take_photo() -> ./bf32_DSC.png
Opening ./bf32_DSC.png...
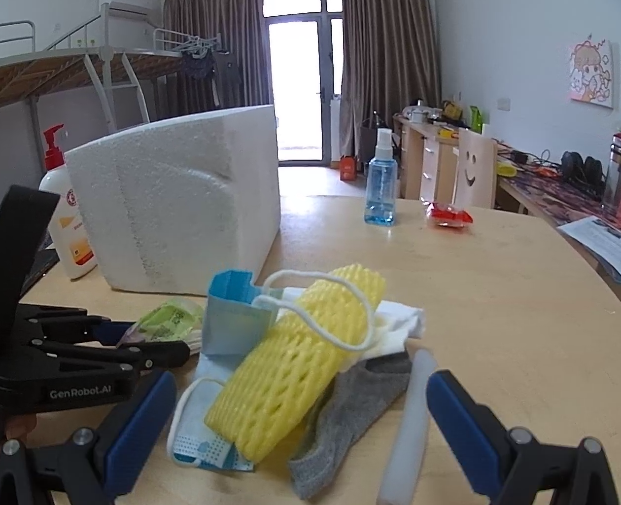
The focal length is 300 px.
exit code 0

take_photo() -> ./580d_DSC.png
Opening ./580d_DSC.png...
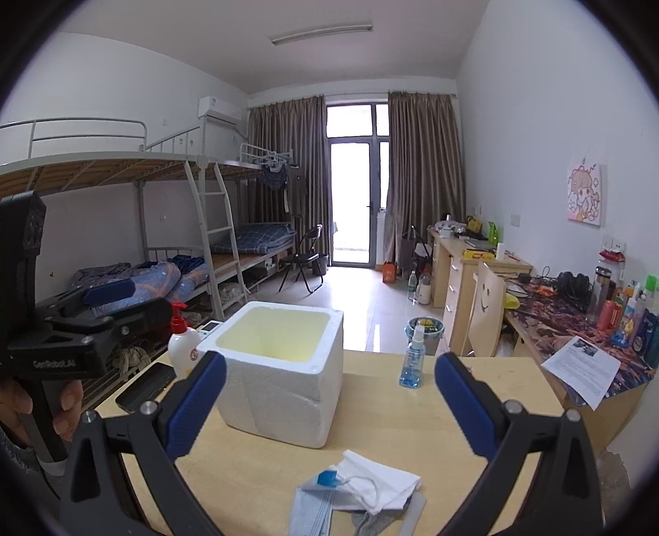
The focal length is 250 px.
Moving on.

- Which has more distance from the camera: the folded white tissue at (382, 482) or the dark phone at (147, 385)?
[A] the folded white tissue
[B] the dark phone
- [B] the dark phone
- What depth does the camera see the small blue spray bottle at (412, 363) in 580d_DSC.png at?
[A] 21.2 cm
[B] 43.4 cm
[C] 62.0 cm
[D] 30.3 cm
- [B] 43.4 cm
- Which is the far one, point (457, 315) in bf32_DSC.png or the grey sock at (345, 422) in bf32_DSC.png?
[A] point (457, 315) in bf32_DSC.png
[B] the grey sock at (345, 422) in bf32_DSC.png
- [A] point (457, 315) in bf32_DSC.png
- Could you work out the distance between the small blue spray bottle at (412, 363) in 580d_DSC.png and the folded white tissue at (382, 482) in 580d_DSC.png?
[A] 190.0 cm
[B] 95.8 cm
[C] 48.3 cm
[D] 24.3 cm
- [D] 24.3 cm
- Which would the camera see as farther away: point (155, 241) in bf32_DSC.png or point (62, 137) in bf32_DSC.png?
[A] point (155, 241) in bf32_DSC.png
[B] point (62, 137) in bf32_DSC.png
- [B] point (62, 137) in bf32_DSC.png
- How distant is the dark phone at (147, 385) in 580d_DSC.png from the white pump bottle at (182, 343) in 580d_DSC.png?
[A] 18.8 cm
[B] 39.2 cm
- [A] 18.8 cm
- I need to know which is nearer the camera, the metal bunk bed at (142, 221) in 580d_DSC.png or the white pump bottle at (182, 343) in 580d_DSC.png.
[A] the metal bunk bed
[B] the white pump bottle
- [B] the white pump bottle
